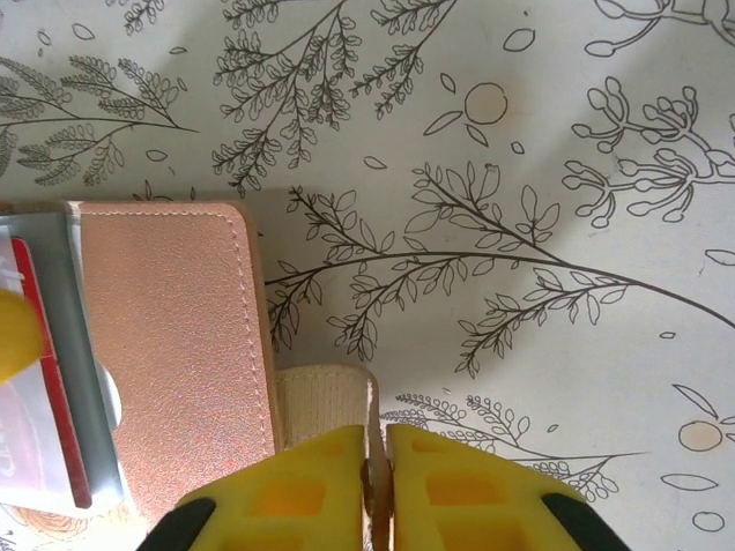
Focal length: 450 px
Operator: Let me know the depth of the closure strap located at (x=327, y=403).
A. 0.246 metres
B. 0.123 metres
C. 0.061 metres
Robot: B. 0.123 metres
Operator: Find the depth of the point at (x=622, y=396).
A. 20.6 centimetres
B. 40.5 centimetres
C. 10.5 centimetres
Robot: C. 10.5 centimetres
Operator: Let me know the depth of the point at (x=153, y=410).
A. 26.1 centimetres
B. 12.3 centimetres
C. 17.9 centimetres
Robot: B. 12.3 centimetres
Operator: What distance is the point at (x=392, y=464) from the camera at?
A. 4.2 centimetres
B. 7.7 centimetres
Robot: B. 7.7 centimetres
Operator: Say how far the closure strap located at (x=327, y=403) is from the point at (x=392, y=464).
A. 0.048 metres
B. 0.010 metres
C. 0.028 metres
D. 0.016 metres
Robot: A. 0.048 metres
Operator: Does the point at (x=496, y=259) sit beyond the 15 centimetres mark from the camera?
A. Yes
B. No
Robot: B. No
